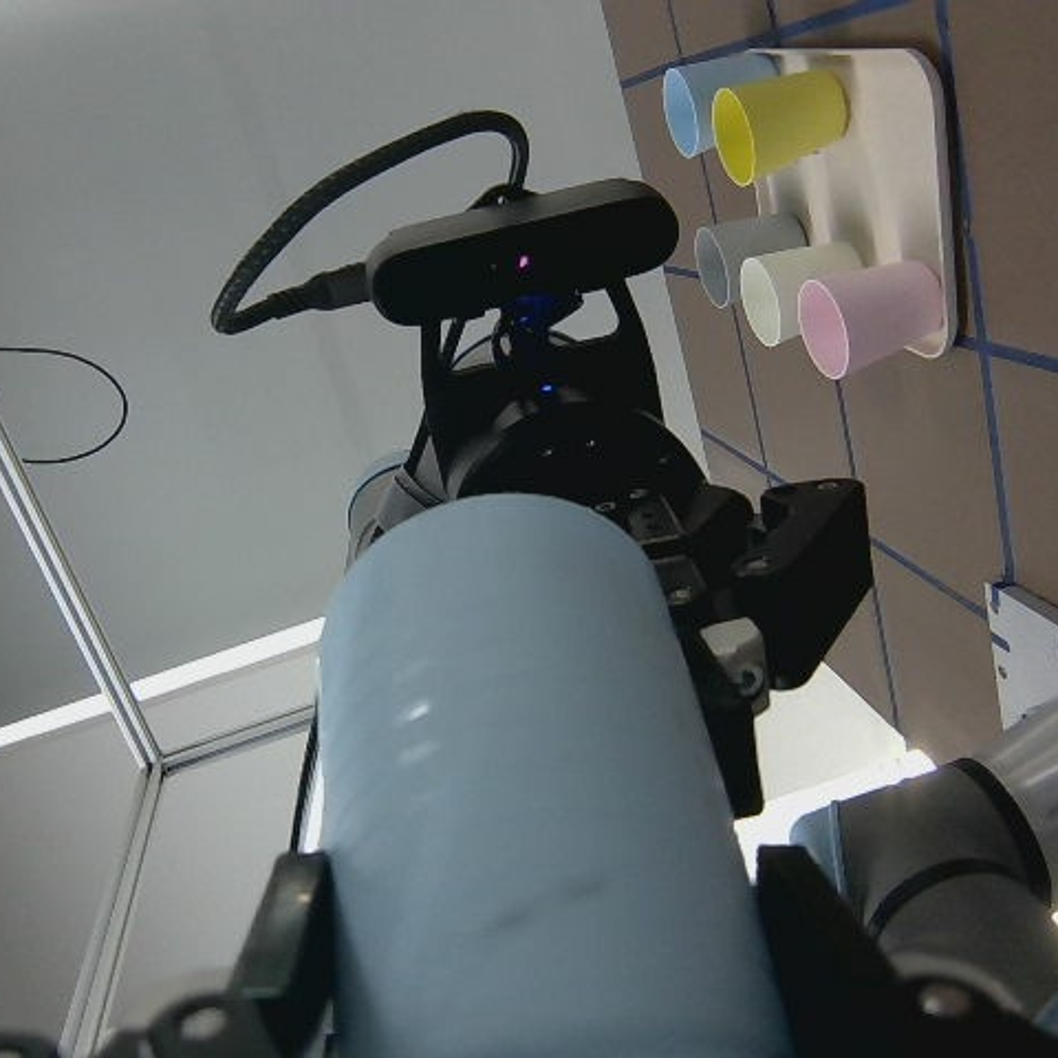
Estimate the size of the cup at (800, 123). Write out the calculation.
Real size ≈ 10.2 cm
Edge pixels: (718, 140), (847, 114)
Apparent size = √((847 − 718)² + (140 − 114)²) = 132 px
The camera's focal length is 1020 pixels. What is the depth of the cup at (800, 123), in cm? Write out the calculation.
Depth = focal length × real size / apparent size = 1020 × 10.2 / 132 = 78.8 cm
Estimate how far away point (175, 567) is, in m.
2.360
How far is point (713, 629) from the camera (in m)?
0.214
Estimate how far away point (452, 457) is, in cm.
31.9
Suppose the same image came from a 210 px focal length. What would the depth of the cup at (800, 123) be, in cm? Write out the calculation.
Depth = focal length × real size / apparent size = 210 × 10.2 / 132 = 16.2 cm
